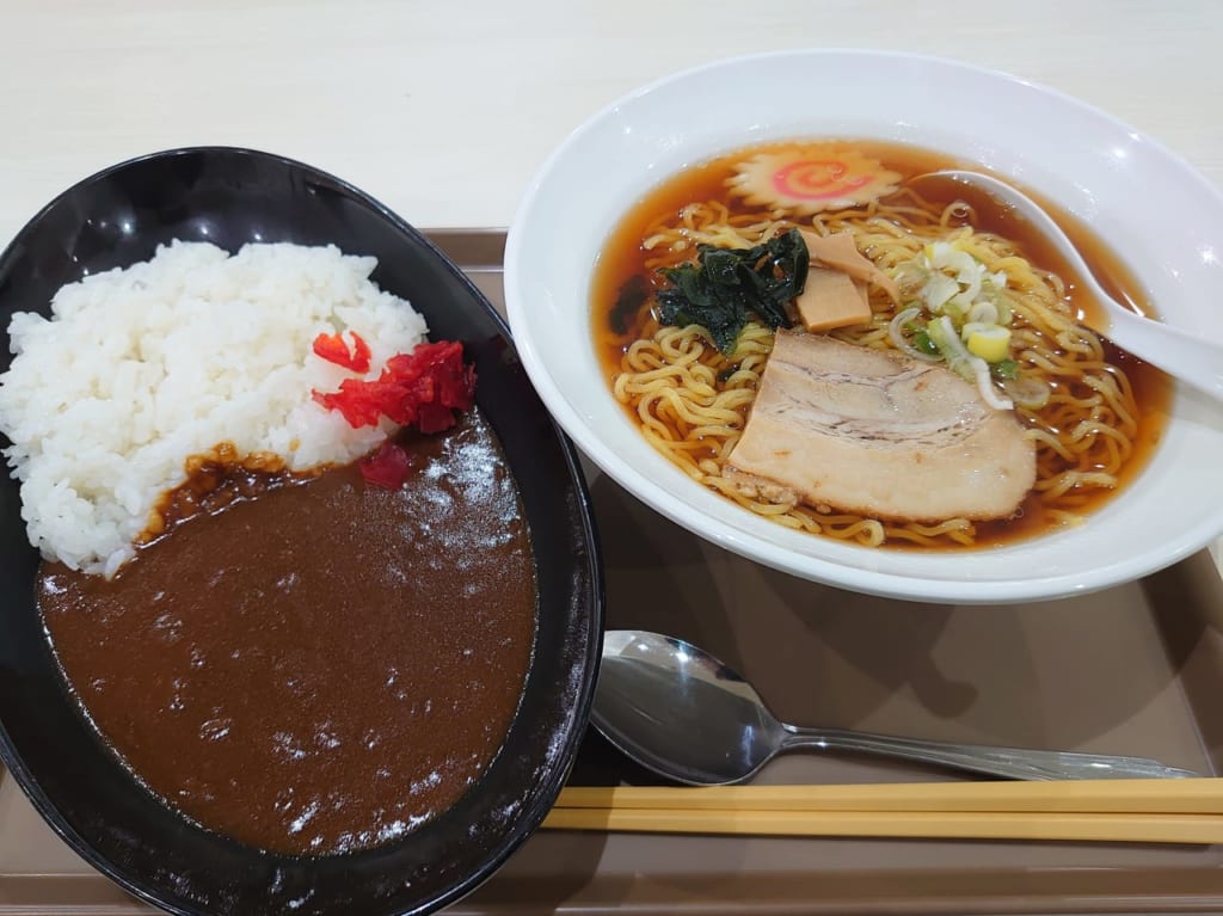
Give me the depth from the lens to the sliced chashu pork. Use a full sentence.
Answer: The camera sees the sliced chashu pork at a depth of 295 mm.
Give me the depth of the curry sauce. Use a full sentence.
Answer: The camera sees the curry sauce at a depth of 305 mm.
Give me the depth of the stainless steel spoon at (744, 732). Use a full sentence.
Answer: The camera sees the stainless steel spoon at (744, 732) at a depth of 296 mm.
